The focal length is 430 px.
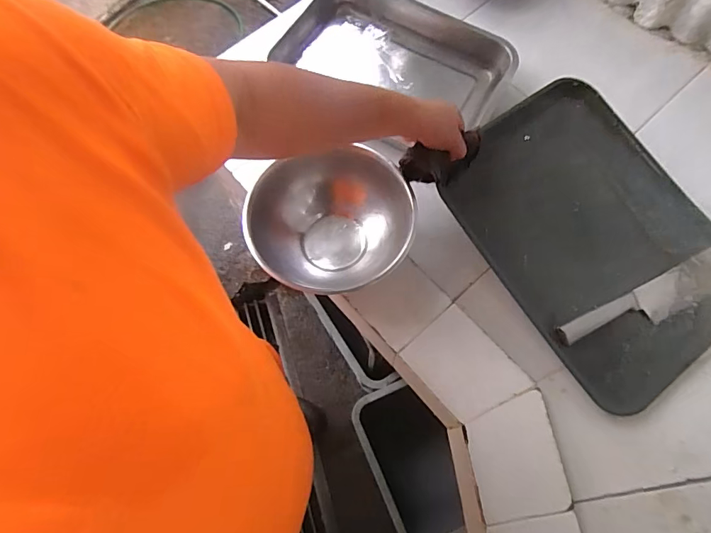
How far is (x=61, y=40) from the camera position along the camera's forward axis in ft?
0.670

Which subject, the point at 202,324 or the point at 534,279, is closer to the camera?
the point at 202,324

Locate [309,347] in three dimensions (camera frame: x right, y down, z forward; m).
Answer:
(-0.155, 0.276, 1.485)

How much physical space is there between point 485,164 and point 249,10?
1986mm

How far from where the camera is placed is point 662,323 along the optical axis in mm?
621

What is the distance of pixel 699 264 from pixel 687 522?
0.363m

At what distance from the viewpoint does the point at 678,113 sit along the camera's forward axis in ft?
2.610

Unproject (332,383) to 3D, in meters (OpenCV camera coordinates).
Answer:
(-0.076, 0.389, 1.454)

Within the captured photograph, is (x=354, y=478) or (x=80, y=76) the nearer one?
(x=80, y=76)

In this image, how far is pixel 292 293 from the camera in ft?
4.992

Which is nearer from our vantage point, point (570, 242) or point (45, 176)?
point (45, 176)

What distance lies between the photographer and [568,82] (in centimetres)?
69.5

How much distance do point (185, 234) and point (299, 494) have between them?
304 mm

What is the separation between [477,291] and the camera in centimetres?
66.1

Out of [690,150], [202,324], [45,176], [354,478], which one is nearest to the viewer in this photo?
[45,176]

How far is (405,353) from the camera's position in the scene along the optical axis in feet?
2.007

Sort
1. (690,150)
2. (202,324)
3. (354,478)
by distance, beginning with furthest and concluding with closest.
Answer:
1. (354,478)
2. (690,150)
3. (202,324)

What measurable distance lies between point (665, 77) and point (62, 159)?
1017 millimetres

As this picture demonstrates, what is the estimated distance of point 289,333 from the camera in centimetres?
150.1

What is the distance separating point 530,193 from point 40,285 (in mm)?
573

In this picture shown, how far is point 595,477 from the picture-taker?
57.5cm

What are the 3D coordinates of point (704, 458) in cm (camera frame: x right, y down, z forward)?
(47.9, 26.3, 58.3)

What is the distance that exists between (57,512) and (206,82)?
287 mm
